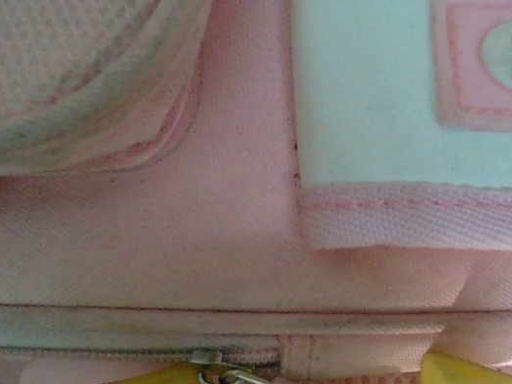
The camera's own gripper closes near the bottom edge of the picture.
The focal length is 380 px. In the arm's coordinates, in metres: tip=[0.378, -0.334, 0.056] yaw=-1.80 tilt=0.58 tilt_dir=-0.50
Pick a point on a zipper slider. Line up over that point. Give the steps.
Zipper slider: at (225, 377)
Going straight down, the gripper lands at: (316, 376)
Offset right in the image ~ -0.021 m
Offset up in the image ~ 0.002 m
Image right, in the arm's axes = (cos(yaw), sin(yaw)) = (cos(-1.80), sin(-1.80)) = (-0.227, -0.974)
Image up, in the arm's axes = (-sin(yaw), cos(yaw)) = (0.974, -0.227)
Move = offset right * image right + offset up * image up = -0.021 * (-0.227, -0.974) + 0.002 * (0.974, -0.227) = (0.007, 0.020) m
Goal = tip + move = (0.378, -0.334) + (0.007, 0.020) = (0.385, -0.314) m
Length of the move = sqrt(0.007**2 + 0.020**2) = 0.021 m
Lined up to begin with (within 0.02 m)? 0.021 >= 0.02, so no
